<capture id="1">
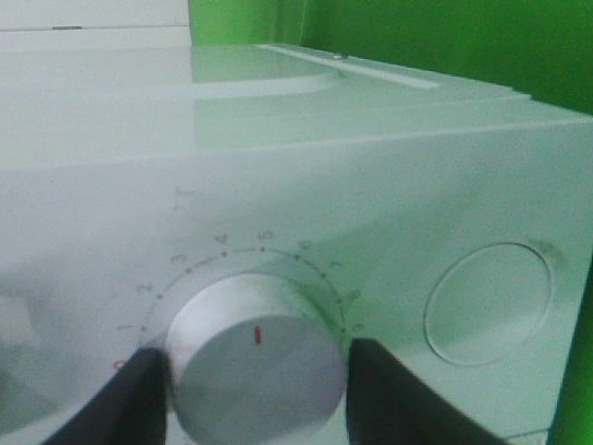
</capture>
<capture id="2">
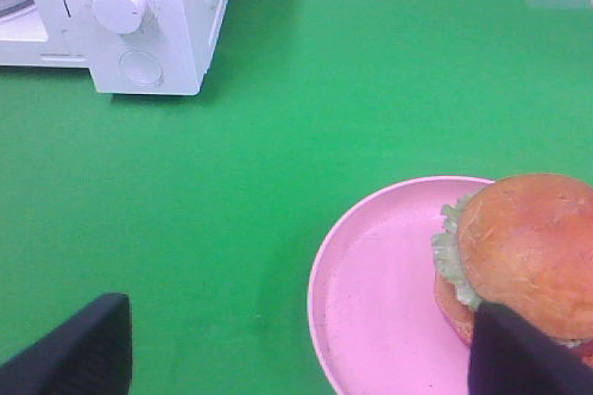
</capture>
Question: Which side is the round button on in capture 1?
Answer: right

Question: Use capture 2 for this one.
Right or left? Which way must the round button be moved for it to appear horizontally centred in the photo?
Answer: right

